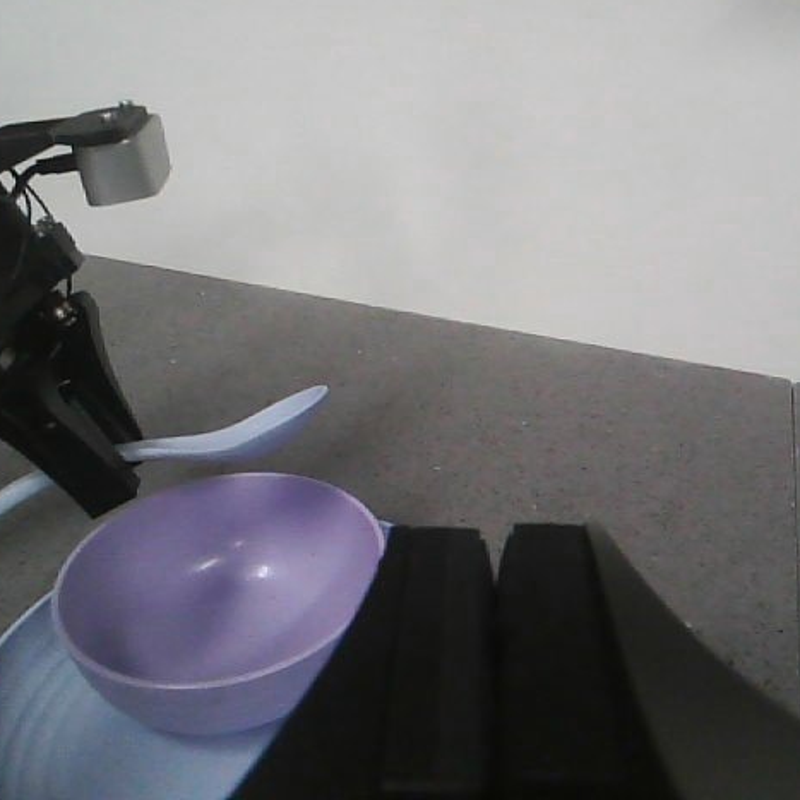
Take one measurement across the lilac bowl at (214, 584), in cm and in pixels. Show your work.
Actual size ≈ 12.9 cm
Edges: (128, 713), (287, 475)
Size in the image = √((287 − 128)² + (713 − 475)²) = 286 px
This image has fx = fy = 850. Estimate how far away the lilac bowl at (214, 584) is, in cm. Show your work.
Distance = focal length × actual size / size in the image = 850 × 12.9 / 286 = 38.3 cm
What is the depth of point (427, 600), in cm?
9.4
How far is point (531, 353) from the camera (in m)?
0.686
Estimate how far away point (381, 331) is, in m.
0.708
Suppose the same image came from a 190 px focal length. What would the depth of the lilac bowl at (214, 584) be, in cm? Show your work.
Distance = focal length × actual size / size in the image = 190 × 12.9 / 286 = 8.6 cm
